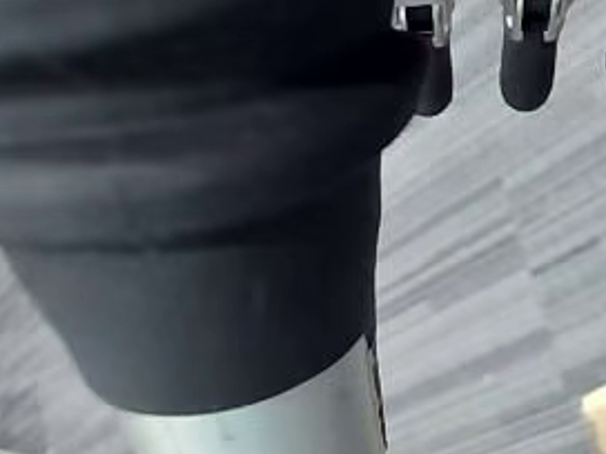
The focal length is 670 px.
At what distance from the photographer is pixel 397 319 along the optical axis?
3.286 feet

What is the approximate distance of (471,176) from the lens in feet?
3.068

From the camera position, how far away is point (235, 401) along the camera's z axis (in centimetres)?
6.5

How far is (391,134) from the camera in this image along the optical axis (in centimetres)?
6.8

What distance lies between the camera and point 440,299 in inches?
36.96

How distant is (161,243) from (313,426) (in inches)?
0.93

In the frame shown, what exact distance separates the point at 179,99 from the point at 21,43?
0.011 meters

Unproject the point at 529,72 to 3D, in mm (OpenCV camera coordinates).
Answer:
(58, -41, 168)

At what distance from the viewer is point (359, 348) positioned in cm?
7.2

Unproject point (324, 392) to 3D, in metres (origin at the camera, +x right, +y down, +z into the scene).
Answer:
(0.002, 0.017, 0.068)

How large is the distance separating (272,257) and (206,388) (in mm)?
14

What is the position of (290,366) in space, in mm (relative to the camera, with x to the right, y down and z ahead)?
(-1, 13, 65)

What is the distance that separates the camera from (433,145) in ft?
3.333

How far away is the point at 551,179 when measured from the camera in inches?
32.26

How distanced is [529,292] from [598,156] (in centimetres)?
19.0

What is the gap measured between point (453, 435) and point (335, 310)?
871 millimetres

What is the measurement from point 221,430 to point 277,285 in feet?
0.051

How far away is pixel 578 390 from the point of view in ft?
2.392
